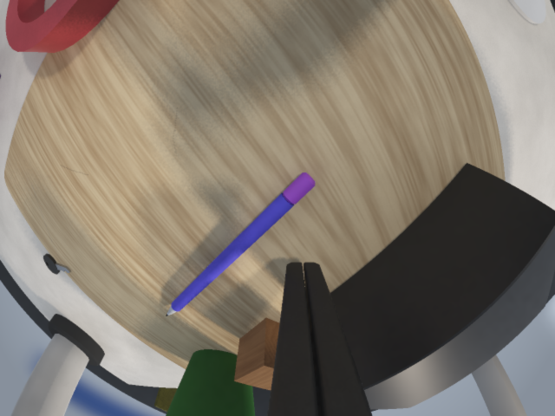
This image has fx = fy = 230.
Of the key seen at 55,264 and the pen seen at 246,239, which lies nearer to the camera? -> the pen
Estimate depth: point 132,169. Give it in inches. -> roughly 3.7 inches
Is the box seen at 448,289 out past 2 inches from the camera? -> yes
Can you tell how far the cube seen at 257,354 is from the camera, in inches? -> roughly 4.6 inches
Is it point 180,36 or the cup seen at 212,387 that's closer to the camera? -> point 180,36
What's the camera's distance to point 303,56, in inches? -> roughly 3.0 inches
